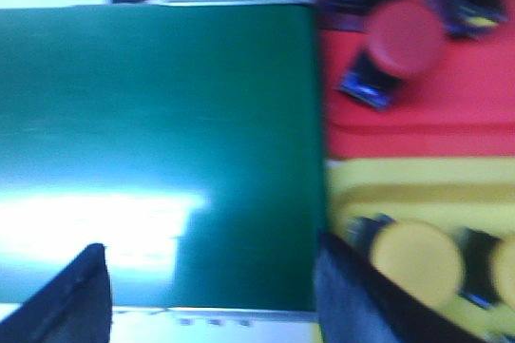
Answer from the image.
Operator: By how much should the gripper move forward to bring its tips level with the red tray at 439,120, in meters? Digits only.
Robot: 0.189
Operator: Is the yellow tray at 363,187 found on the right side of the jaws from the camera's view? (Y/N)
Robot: Y
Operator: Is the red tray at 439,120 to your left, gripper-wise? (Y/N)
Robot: N
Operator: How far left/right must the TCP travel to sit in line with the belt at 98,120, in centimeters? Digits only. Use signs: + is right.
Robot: -5.9
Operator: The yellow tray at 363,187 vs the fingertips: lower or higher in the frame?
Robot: higher
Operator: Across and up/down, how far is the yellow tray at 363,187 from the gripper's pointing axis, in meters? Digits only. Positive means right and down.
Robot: (0.085, 0.046)
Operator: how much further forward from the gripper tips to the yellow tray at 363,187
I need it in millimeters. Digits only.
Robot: 147
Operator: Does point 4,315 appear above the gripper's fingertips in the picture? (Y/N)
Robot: N
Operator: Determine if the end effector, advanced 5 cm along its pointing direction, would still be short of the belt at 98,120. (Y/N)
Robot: Y
